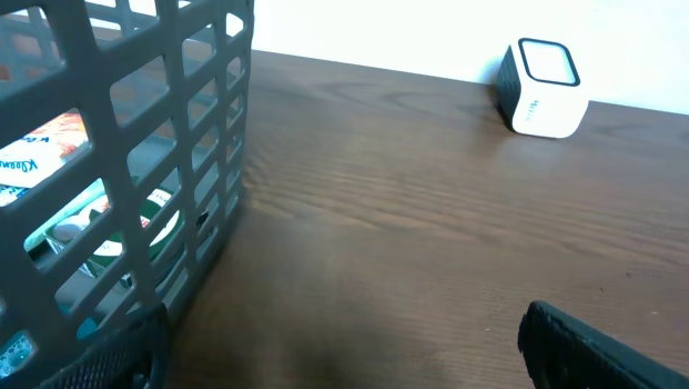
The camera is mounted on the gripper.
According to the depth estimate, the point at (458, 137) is forty-four centimetres from the camera.
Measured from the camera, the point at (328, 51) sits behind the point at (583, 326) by forty-eight centimetres.
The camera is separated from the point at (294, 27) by fifty-four centimetres.
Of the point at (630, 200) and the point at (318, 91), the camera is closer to the point at (630, 200).
